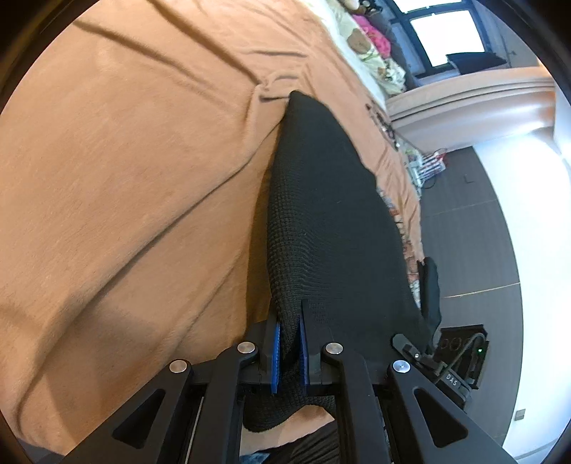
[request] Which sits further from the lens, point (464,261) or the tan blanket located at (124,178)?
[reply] point (464,261)
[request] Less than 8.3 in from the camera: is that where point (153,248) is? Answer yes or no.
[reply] yes
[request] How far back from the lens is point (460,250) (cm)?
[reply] 121.9 cm
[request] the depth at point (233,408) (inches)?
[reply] 1.9 in
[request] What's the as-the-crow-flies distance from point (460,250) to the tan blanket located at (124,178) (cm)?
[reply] 175.2 cm
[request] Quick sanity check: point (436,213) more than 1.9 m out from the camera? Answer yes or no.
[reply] no
